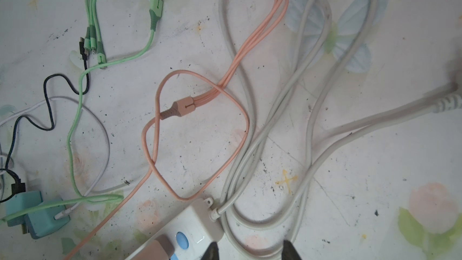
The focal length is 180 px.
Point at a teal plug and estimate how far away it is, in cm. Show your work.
Location: (41, 222)
Opposite edges: (43, 209), (52, 232)
Span in the image = √((52 - 43)² + (232 - 209)²) = 25 px
Physical span ≈ 3.5 cm
Depth = focal length · physical span / span in the image = 180 · 3.5 / 25 = 25.2 cm
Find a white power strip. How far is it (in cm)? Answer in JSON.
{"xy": [191, 231], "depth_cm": 20.7}
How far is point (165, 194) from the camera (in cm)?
24.9
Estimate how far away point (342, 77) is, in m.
0.20
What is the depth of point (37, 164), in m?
0.31
